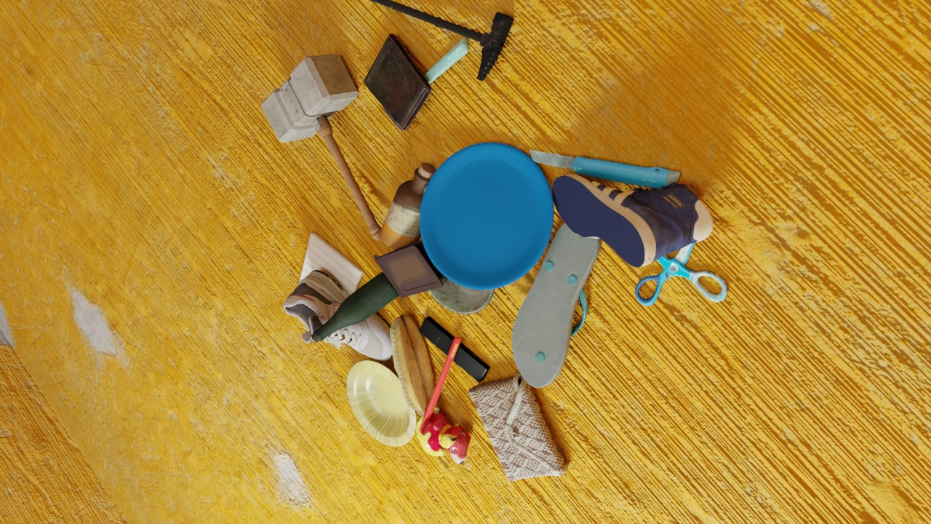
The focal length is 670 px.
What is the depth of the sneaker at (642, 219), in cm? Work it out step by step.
Opposite edges: (556, 208), (712, 223)
Real span parallel to the image plane ~ 20.8 cm
Apparent span = sqrt((712 - 556)**2 + (223 - 208)**2) = 157 px
Depth = focal length * real span / apparent span = 670 * 20.8 / 157 = 88.8 cm
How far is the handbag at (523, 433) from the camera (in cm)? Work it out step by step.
Opposite edges: (496, 380), (540, 476)
Real span parallel to the image plane ~ 18.1 cm
Apparent span = sqrt((540 - 496)**2 + (476 - 380)**2) = 106 px
Depth = focal length * real span / apparent span = 670 * 18.1 / 106 = 114.4 cm
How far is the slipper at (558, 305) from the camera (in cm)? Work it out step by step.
Opposite edges: (574, 232), (526, 382)
Real span parallel to the image plane ~ 24.0 cm
Apparent span = sqrt((574 - 526)**2 + (382 - 232)**2) = 157 px
Depth = focal length * real span / apparent span = 670 * 24.0 / 157 = 102.4 cm
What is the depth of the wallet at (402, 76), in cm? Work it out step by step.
Opposite edges: (390, 34), (405, 129)
Real span parallel to the image plane ~ 15.4 cm
Apparent span = sqrt((405 - 390)**2 + (129 - 34)**2) = 96 px
Depth = focal length * real span / apparent span = 670 * 15.4 / 96 = 107.5 cm
